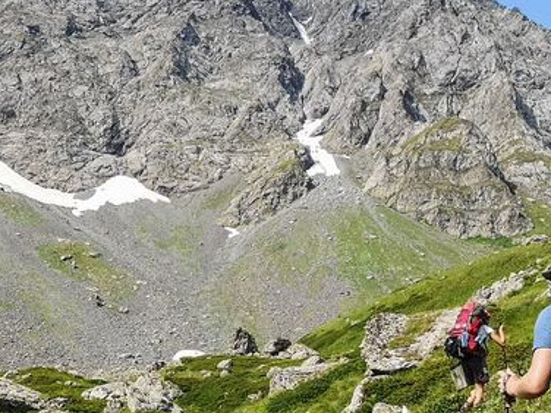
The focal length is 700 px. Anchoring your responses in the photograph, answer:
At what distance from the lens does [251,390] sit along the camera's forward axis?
4857 centimetres

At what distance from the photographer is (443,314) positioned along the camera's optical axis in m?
40.7

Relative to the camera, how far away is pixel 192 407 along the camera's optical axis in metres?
48.8

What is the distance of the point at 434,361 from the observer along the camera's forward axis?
30.3m

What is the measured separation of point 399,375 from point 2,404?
95.3ft

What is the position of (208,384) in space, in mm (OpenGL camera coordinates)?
(-5482, -14538, -56433)

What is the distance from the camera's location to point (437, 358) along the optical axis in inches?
1215

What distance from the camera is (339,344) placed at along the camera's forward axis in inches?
3177

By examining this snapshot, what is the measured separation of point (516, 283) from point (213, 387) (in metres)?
23.6

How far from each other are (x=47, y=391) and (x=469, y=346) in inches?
2089

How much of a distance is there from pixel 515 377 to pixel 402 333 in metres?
32.8

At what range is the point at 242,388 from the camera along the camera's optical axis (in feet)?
165

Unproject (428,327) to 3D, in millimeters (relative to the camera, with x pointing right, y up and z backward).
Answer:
(7555, -6395, -38818)

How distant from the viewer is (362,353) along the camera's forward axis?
38202 millimetres

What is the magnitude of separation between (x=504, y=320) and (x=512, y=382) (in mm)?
31138

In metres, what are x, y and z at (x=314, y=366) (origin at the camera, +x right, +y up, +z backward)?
(2.04, -9.41, -41.82)

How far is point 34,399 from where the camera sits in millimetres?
45895
